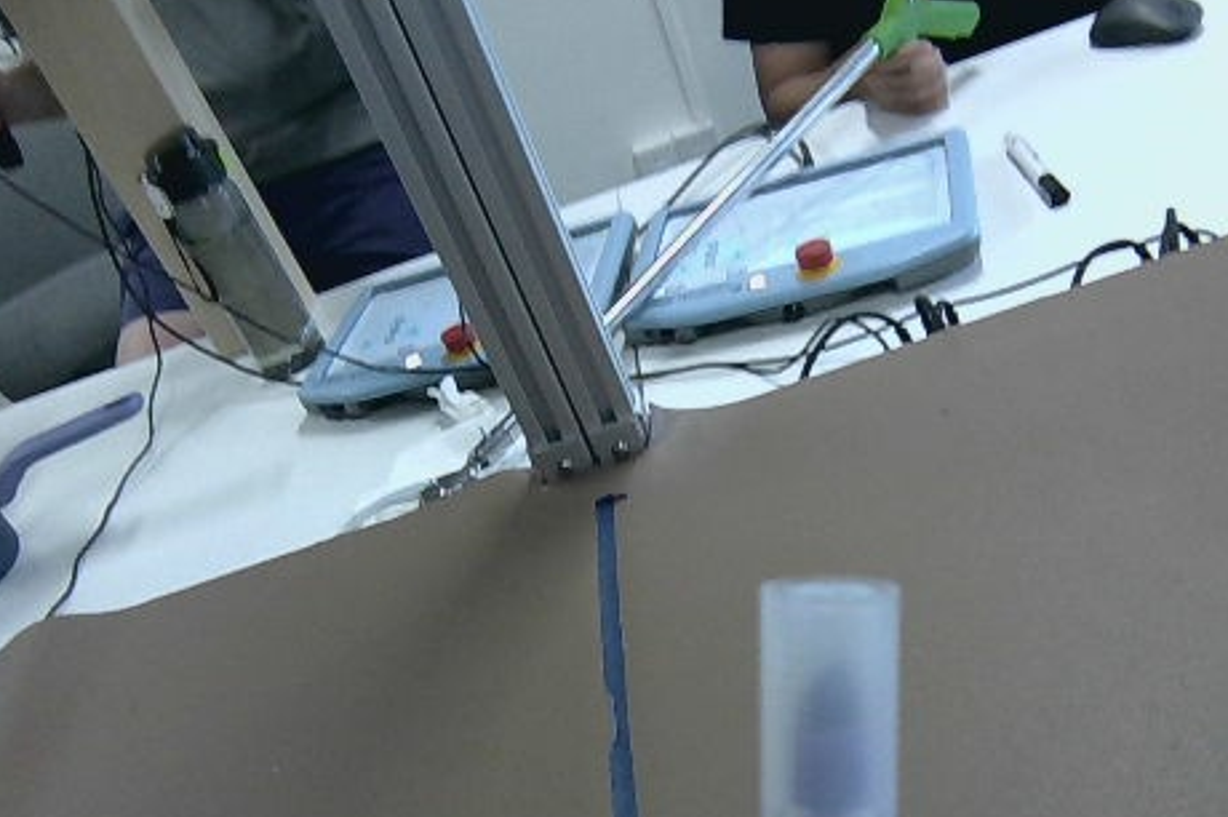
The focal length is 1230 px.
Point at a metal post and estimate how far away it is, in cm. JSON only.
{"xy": [489, 193], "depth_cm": 59.3}
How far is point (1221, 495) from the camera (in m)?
0.53
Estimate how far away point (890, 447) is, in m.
0.63
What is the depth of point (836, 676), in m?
0.12
